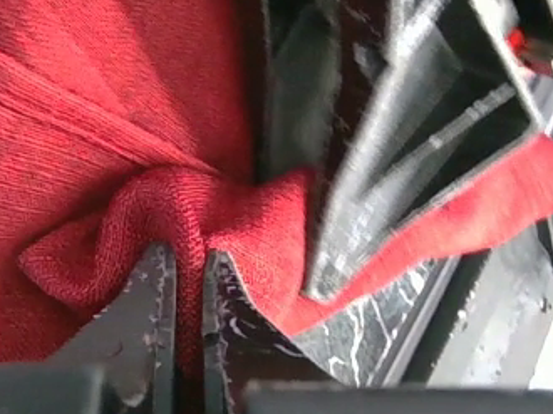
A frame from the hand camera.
The forward offset of the red fabric seen at (71, 89) from the gripper's fingertips along the gripper's pointing direction is 3 centimeters.
With the gripper as reference, the red fabric seen at (71, 89) sits to the left.
